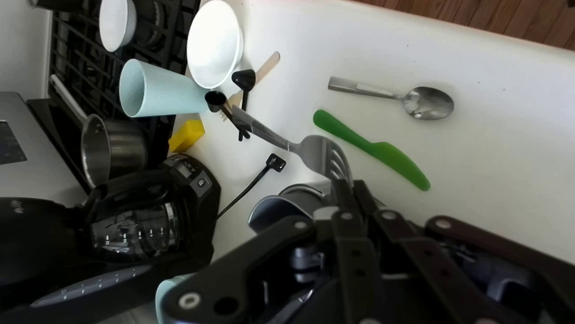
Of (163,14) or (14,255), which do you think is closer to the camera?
(14,255)

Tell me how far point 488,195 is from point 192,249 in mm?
460

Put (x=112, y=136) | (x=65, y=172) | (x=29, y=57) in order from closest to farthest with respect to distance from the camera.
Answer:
(x=112, y=136) → (x=65, y=172) → (x=29, y=57)

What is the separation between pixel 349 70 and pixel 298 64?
85 mm

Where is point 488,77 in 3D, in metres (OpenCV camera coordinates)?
(0.189, -0.082, 0.314)

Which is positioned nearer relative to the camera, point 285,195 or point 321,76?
point 285,195

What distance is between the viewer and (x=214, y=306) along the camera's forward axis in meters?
0.084

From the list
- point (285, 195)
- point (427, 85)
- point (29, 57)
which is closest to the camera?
point (285, 195)

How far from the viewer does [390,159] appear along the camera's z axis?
380 millimetres

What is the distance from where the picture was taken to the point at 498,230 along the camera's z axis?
31.4 centimetres

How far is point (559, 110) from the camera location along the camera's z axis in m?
0.281

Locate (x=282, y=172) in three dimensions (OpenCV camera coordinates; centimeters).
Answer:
(-1.1, 1.2, 49.3)

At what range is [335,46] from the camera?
42.3 cm

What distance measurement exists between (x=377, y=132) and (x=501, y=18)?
103.3cm

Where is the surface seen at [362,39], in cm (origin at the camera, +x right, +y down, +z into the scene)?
(8.7, -15.0, 39.7)

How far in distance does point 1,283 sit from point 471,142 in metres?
0.545

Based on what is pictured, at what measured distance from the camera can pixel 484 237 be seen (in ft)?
0.369

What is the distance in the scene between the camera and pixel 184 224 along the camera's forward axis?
57.4 cm

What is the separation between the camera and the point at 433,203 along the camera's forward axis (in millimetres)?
352

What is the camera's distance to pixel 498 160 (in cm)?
31.1

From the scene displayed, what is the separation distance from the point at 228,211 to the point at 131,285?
18.7 cm

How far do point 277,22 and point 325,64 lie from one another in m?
0.115

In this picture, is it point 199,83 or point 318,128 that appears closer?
point 318,128
